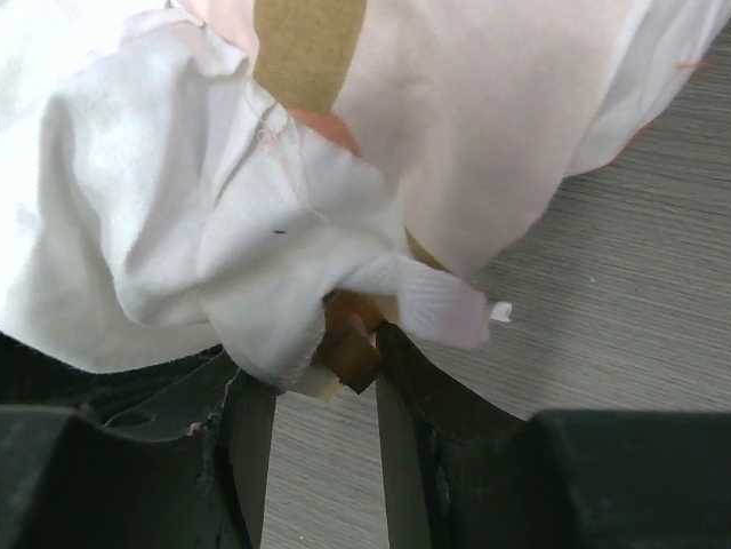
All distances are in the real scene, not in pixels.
distance between the spot at pixel x=727, y=76 and the spot at pixel x=13, y=34 = 297 millimetres
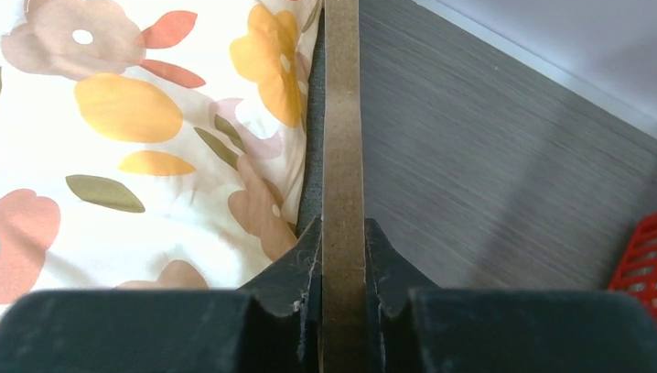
distance between the spot at pixel x=504, y=123 and the spot at pixel x=356, y=276 = 329 millimetres
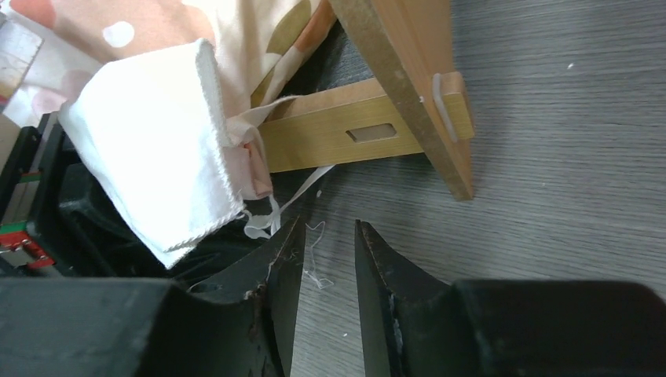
distance between the spot at pixel x=521, y=224 and the spot at pixel x=284, y=227 = 129 millimetres
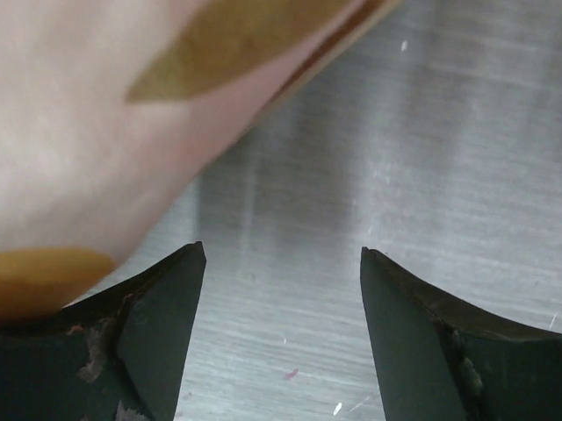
distance between the spot at pixel x=299, y=389 and the spot at pixel x=381, y=328 = 120 millimetres
